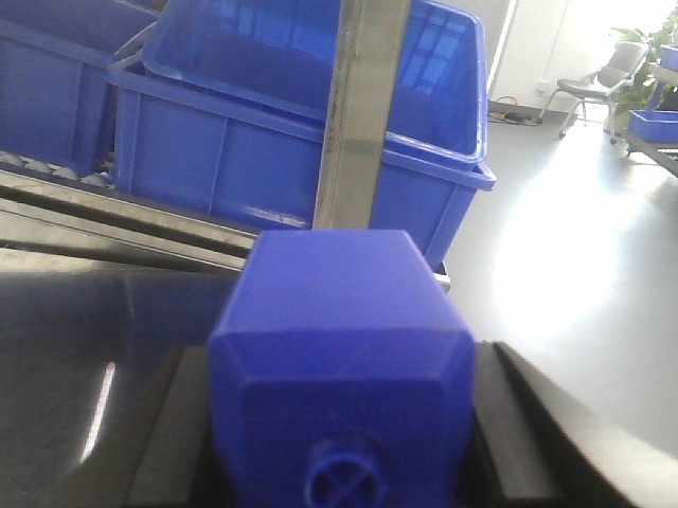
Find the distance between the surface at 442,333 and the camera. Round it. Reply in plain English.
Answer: 0.07 meters.
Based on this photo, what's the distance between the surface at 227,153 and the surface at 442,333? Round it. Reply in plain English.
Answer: approx 0.59 meters
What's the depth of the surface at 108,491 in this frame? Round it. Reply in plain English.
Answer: It's 0.07 meters away.
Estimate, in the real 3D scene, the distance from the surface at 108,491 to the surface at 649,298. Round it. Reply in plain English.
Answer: Around 2.73 meters.
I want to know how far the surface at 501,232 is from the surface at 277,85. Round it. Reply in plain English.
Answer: Best guess: 2.18 meters.
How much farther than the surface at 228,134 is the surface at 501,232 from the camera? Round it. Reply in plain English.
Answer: 2.19 meters behind.
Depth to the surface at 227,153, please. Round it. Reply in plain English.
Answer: Its depth is about 0.64 meters.
